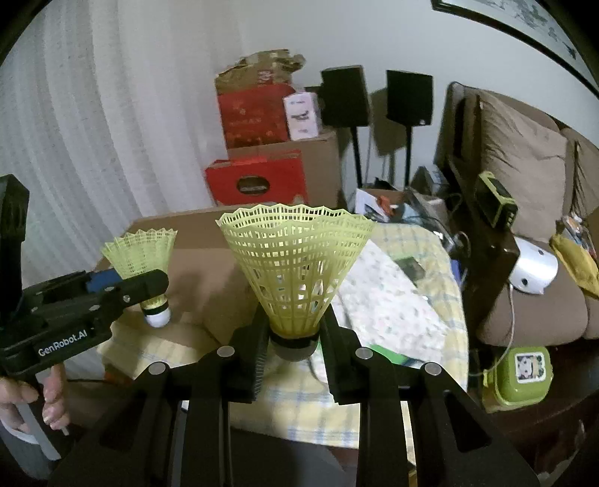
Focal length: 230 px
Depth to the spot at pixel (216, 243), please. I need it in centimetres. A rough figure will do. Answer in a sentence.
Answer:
The spot at pixel (216, 243) is at a depth of 44 centimetres.
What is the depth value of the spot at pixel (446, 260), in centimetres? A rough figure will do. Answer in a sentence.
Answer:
The spot at pixel (446, 260) appears at a camera distance of 35 centimetres.
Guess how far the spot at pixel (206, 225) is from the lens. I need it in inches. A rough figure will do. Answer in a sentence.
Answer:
From the lens, the spot at pixel (206, 225) is about 17 inches away.
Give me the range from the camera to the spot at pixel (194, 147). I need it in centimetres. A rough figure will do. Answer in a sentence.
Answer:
The distance from the camera to the spot at pixel (194, 147) is 56 centimetres.
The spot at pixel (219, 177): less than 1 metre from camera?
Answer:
yep
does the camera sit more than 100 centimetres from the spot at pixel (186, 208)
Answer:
nope
